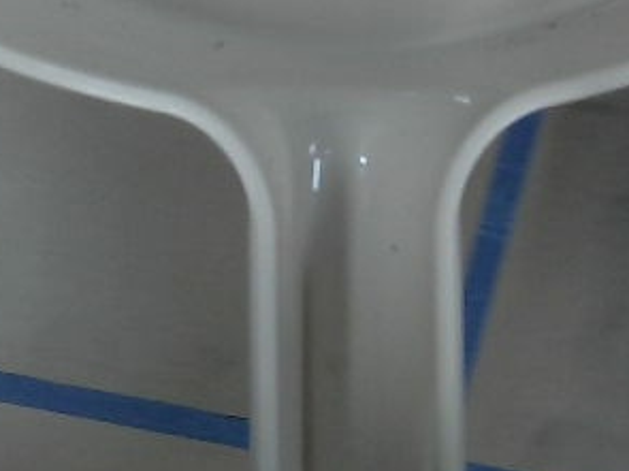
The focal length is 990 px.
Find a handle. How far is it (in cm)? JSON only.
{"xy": [357, 397], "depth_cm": 13.4}
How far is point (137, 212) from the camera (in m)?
0.293
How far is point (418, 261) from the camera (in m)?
0.135
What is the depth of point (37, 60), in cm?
14.7
